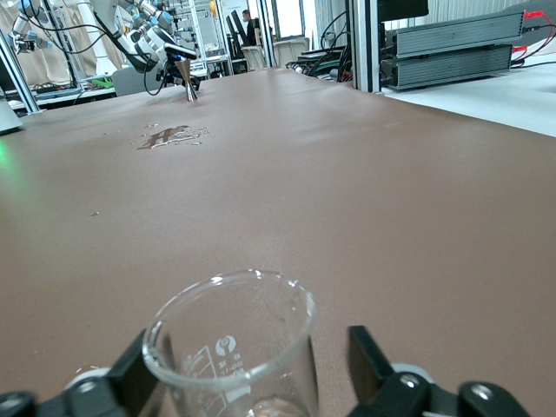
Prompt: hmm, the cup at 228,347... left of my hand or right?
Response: left

